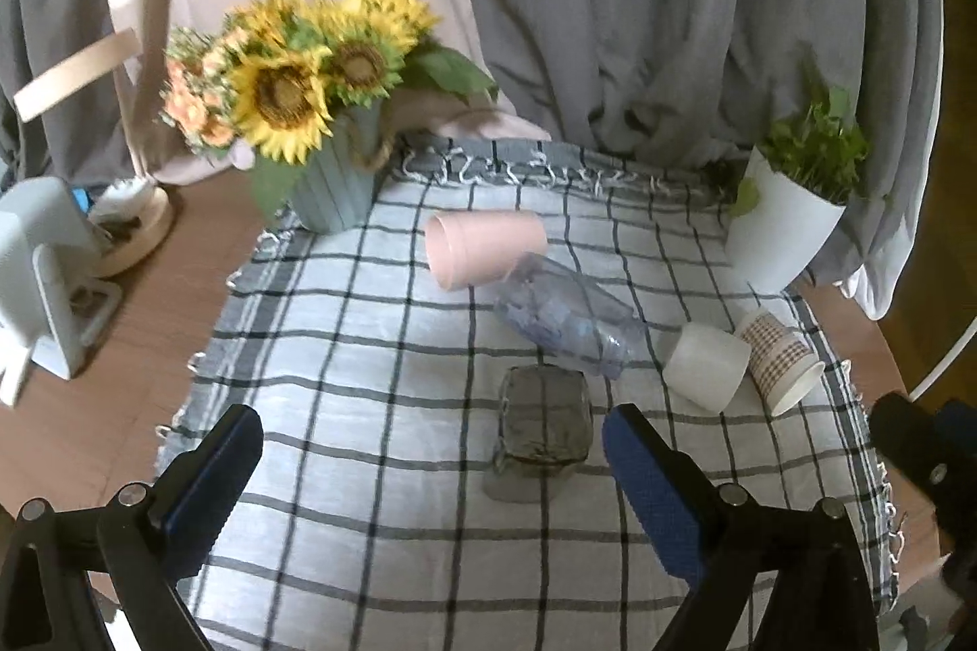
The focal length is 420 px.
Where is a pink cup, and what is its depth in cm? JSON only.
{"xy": [476, 247], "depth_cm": 36.7}
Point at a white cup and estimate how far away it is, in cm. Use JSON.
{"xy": [708, 362], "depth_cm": 27.8}
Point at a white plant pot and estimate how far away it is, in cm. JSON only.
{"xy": [772, 241], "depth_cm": 35.6}
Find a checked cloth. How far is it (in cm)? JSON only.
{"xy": [363, 573], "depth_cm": 22.9}
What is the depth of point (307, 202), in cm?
43.7
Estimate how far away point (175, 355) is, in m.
0.356
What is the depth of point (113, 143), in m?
0.570
